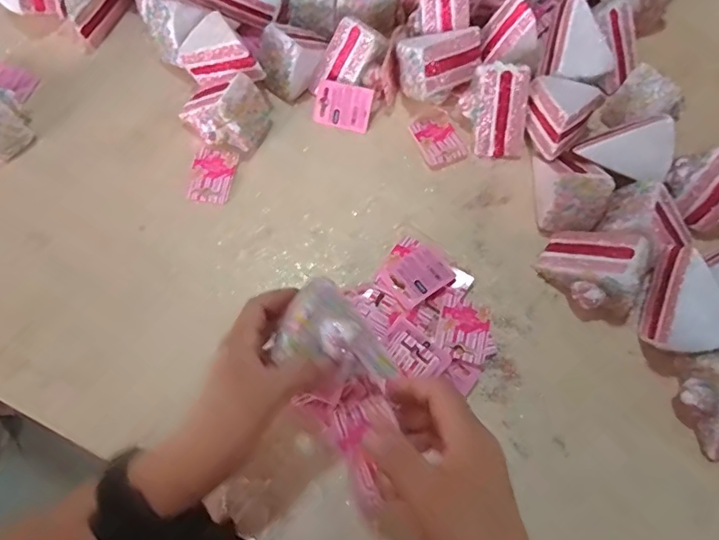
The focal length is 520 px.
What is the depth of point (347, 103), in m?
0.576
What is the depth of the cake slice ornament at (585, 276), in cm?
48.2
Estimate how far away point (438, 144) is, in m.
0.566
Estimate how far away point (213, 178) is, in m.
0.547
